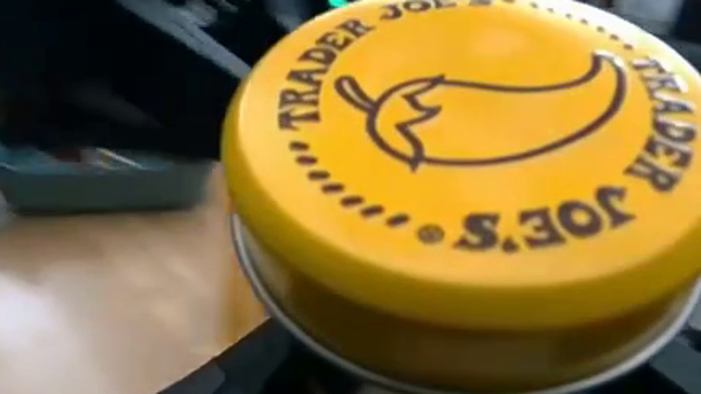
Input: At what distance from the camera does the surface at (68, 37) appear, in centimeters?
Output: Somewhere near 13.0 cm.
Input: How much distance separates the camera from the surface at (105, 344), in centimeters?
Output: The camera is 36.4 cm from the surface at (105, 344).
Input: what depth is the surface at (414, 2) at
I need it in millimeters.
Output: Roughly 73 mm.
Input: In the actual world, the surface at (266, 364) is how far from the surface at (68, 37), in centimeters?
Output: Around 9.9 cm, point to point.
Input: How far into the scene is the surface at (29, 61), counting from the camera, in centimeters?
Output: 12.9 cm or so.
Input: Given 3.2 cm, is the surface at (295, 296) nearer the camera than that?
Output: Nope
